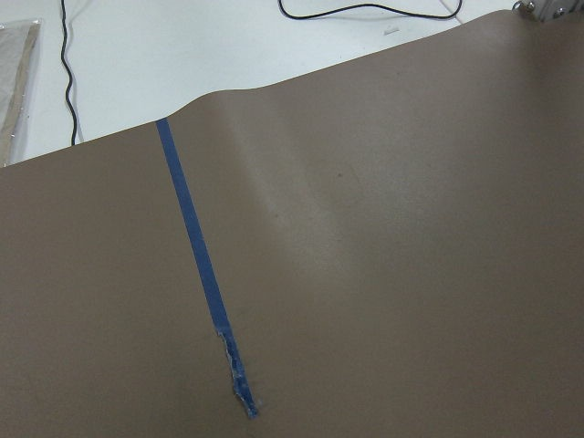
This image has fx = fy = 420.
**distance from camera to the spot at pixel (411, 227)?
[A] 0.671 meters [B] 0.312 meters [C] 0.458 meters**
B

**Camera distance of the spot at pixel (170, 47)?
[A] 4.188 meters [B] 0.580 meters [C] 1.121 meters [D] 2.166 meters**
B

**Is the separation between the spot at pixel (227, 155) and the camera under 0.8 meters?
[A] Yes [B] No**
A

**Depth of the spot at pixel (412, 219) from the viewer?
[A] 0.639 meters [B] 0.077 meters [C] 0.155 meters [D] 0.315 meters**
D

**Which lies at the greater depth: the spot at pixel (88, 324) or the spot at pixel (101, 68)?
[A] the spot at pixel (88, 324) [B] the spot at pixel (101, 68)**
B

**how far is the spot at pixel (412, 219) from the spot at pixel (170, 47) in real life
[A] 0.211 meters [B] 0.049 meters [C] 0.437 meters [D] 0.102 meters**
C

**Tell me the distance between the camera and the spot at pixel (151, 90).
[A] 0.249 meters [B] 0.541 meters [C] 0.114 meters**
B

